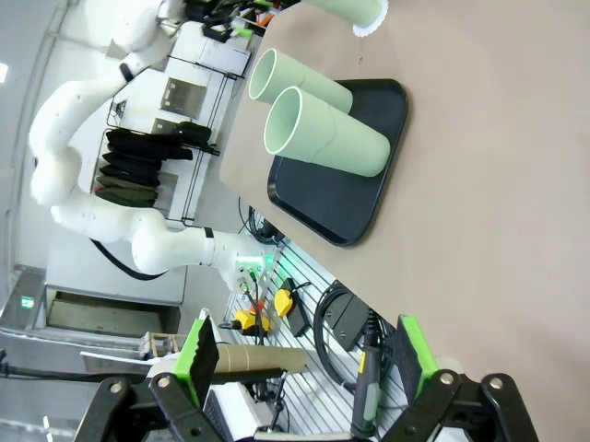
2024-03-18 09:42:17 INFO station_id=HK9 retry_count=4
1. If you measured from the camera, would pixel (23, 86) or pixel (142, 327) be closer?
pixel (23, 86)
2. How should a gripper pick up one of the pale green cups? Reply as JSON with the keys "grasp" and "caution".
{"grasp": "close the fingers gently around the outside wall of the cup", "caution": "avoid squeezing hard or knocking the neighbouring cup"}
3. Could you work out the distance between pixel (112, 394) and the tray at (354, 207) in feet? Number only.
1.4
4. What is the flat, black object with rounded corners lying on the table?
It is a tray.
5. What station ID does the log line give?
HK9
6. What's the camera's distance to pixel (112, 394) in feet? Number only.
0.3
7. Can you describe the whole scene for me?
The view looks sideways across a beige tabletop in a workshop or lab, with a few items set out on it. A white robot arm stands beyond the table's edge, near cables and a ribbed metal surface. Dark clothes hang in the background, and black gripper fingers with green parts reach in from the edge of the picture.
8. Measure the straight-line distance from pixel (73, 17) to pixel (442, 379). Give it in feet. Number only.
11.6
